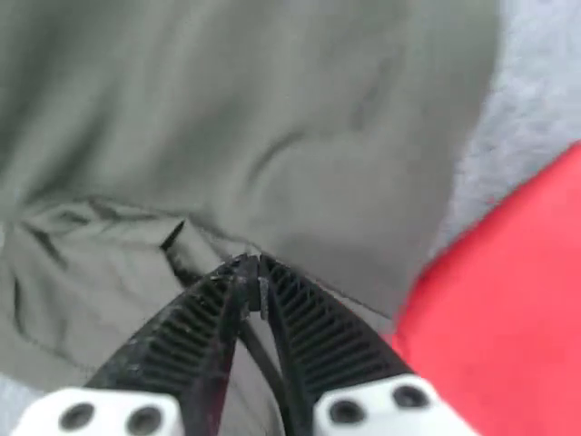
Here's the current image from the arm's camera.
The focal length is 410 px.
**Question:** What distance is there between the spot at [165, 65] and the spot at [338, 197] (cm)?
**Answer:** 7.3

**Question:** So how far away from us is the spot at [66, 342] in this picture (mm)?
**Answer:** 147

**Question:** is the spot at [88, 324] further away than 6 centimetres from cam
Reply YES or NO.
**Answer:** YES

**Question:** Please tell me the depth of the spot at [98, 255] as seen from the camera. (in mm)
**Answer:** 143

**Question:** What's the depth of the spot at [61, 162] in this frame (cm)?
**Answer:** 13.9

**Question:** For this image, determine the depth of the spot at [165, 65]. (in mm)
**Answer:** 137

